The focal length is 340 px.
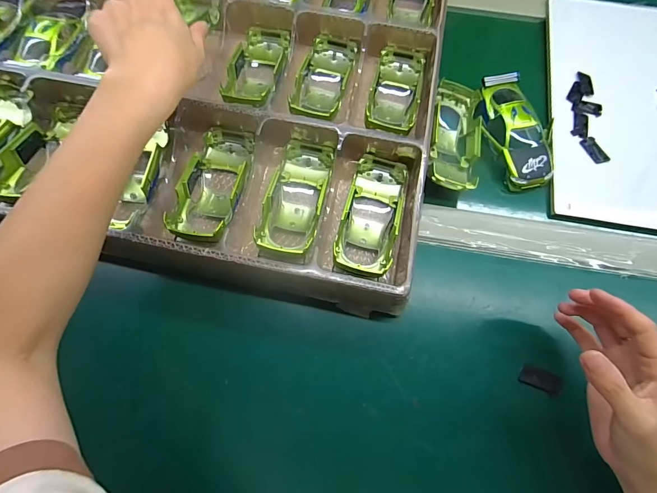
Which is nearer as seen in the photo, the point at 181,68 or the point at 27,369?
the point at 27,369

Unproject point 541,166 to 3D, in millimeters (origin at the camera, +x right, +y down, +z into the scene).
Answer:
(227, -85, 366)

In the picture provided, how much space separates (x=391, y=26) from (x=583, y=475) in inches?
18.70

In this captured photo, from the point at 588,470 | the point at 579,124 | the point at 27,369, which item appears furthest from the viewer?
the point at 579,124

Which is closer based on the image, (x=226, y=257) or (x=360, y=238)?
(x=226, y=257)

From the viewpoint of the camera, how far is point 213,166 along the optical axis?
0.36 meters

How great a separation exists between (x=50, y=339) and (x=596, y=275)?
46.7 centimetres

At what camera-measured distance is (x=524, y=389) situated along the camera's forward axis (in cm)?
31.1

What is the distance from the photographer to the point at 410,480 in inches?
11.82

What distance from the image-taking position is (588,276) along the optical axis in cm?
34.3

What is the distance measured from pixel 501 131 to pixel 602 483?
1.097 ft

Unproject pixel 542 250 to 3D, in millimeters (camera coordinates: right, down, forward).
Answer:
(218, 4, 349)

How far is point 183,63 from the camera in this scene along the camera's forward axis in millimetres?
273

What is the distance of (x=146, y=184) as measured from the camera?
0.32 meters

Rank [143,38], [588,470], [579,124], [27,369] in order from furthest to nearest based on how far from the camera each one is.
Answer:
[579,124], [588,470], [143,38], [27,369]

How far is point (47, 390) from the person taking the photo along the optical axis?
213 millimetres

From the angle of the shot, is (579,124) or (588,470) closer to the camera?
(588,470)

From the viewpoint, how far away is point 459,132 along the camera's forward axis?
39.7 centimetres

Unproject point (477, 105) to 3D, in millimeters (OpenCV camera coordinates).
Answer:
(170, -161, 391)

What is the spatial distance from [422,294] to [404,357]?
0.06 meters

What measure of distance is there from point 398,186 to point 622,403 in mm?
242

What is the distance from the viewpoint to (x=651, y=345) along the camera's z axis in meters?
0.23

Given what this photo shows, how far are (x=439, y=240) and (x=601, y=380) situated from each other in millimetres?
171
